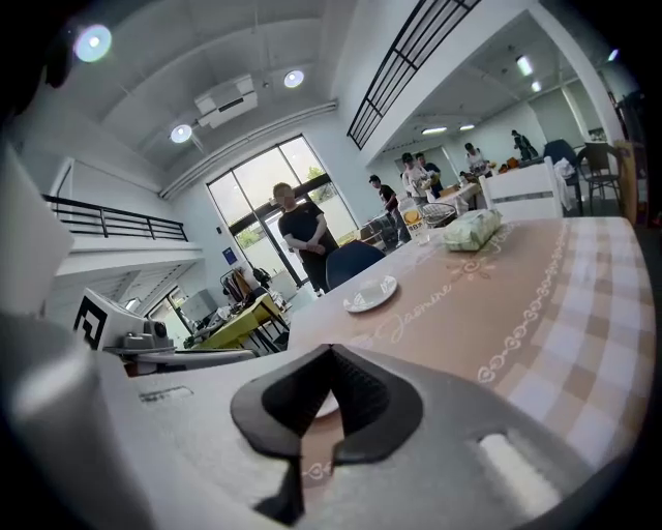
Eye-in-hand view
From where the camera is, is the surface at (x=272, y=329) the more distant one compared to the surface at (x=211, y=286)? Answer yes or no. no
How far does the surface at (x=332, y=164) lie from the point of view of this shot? around 4.10 m
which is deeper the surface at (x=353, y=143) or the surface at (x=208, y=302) the surface at (x=353, y=143)
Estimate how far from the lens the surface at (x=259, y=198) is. around 4.04 m
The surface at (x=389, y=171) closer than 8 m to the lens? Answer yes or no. yes
